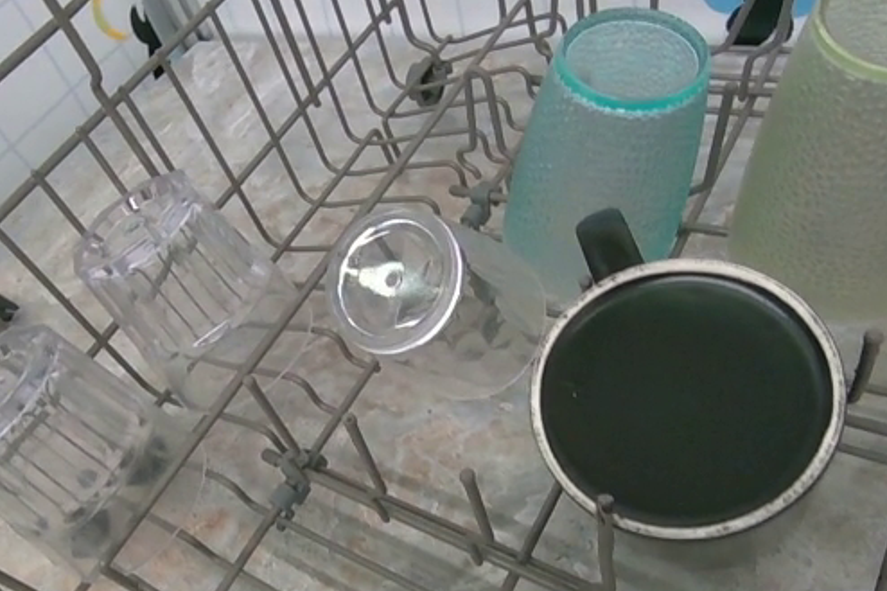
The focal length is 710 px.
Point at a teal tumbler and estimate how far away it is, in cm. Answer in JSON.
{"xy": [613, 119], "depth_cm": 24.1}
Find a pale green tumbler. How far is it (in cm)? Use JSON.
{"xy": [855, 137], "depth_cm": 20.9}
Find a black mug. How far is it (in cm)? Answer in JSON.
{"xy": [688, 397], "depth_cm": 19.0}
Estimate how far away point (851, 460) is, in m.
0.282
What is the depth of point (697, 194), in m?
0.381
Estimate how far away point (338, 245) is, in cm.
27.6
